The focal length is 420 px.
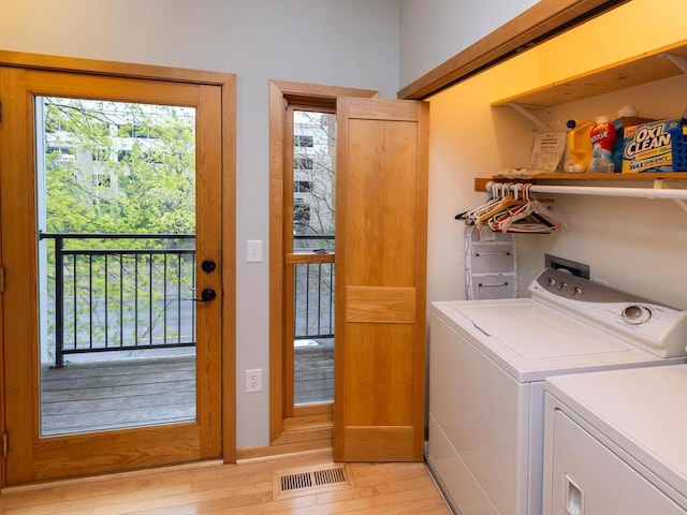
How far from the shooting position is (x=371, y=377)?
2.28 m

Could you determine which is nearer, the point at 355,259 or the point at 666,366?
the point at 666,366

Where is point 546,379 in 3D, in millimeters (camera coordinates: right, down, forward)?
(655, 392, 1360)

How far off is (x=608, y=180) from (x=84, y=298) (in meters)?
2.60

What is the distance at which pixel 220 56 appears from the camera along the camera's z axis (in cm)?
210

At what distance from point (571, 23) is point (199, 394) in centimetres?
224

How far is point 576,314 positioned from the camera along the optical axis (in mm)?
1868

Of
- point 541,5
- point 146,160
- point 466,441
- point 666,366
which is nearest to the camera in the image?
point 541,5

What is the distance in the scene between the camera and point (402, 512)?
196cm

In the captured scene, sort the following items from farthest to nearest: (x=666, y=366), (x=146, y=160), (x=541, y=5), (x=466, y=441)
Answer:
(x=146, y=160), (x=466, y=441), (x=666, y=366), (x=541, y=5)

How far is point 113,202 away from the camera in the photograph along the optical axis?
6.90 feet

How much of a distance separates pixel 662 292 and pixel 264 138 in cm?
191

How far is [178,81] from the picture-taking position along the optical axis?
6.76 feet

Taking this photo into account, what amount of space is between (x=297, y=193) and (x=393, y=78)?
32.4 inches

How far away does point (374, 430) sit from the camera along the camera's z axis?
2.30 m

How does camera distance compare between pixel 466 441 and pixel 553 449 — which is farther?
pixel 466 441

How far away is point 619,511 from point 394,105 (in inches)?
72.2

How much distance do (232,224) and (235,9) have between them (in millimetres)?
1068

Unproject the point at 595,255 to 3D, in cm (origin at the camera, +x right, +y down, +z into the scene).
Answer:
(122, -1, 204)

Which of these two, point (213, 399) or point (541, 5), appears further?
point (213, 399)

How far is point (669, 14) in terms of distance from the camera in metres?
1.56

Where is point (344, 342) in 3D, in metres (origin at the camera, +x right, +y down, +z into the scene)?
(0.00, 0.45, 2.24)

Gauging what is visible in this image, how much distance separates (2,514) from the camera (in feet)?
6.23
